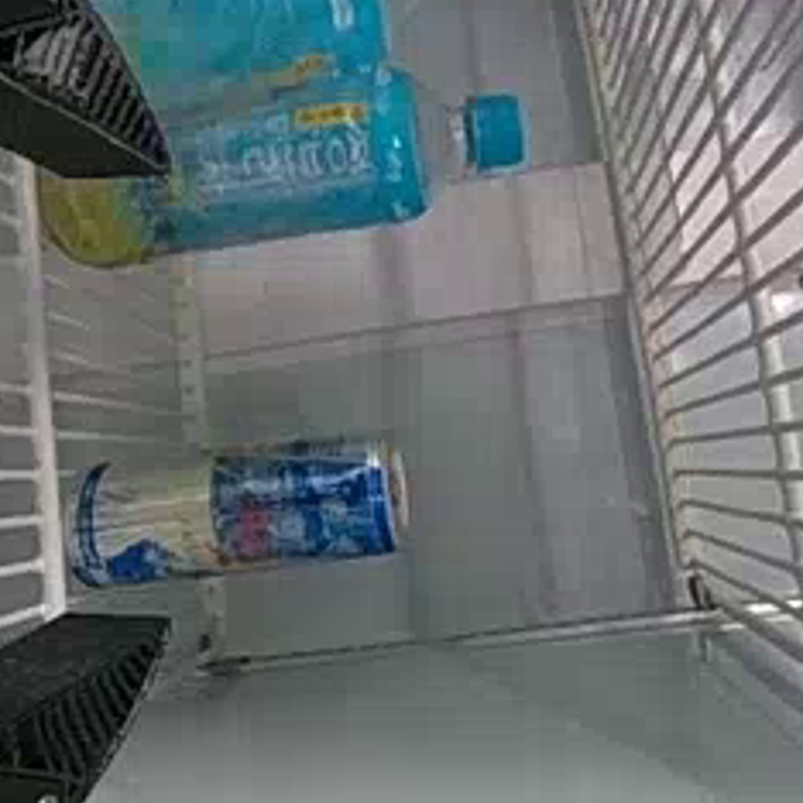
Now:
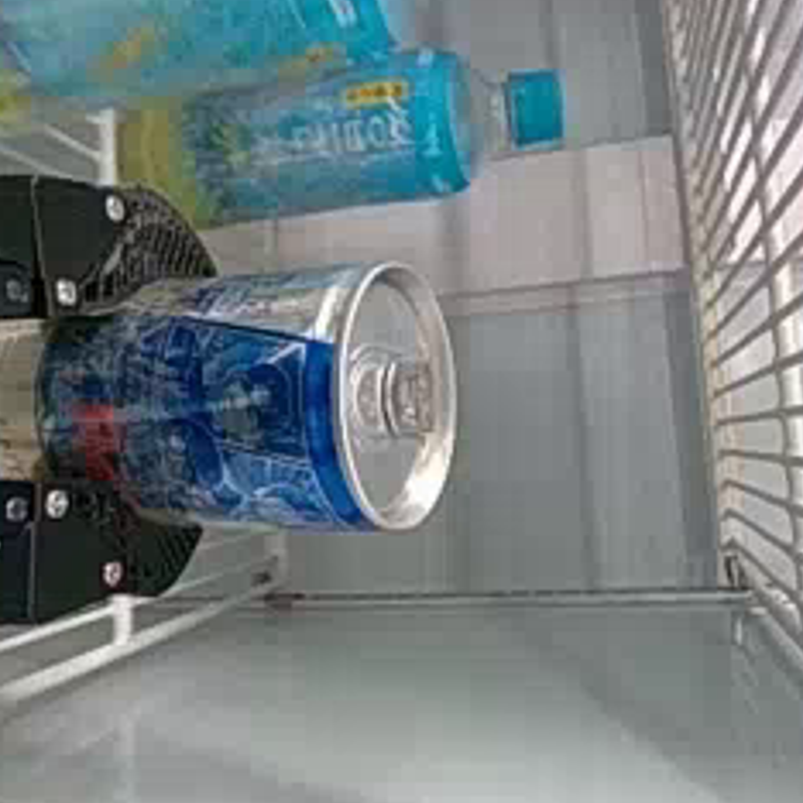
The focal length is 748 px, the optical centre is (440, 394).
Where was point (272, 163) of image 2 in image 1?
[217, 188]
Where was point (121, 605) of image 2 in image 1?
hidden
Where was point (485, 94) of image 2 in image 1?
[444, 116]
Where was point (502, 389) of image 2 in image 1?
[448, 422]
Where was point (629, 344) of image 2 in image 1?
[574, 370]
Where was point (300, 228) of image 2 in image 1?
[224, 261]
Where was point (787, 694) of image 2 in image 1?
out of view
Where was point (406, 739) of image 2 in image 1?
out of view
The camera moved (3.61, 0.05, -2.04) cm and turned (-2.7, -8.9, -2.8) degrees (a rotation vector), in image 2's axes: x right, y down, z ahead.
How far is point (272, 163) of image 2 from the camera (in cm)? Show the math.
Match in image 1: (217, 188)
Lens distortion: small
Without the rotation = (217, 188) rotated by (2.7, 8.9, 2.8) degrees = (347, 149)
Disparity in x = 347 - 272 = 75 px
Pixels from centre = 347 - 440 = -93 px
Depth = (focal length * move right - pixels from centre * move ahead) / disparity = (748 * 3.61 - (-93) * (-2.04)) / 75 = (2700.28 - 189.72) / 75 = 2510.56 / 75 = 33.5 cm
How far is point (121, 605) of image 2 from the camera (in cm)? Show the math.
Match in image 1: hidden, so can't triangulate
Depth ~ 32.6 cm
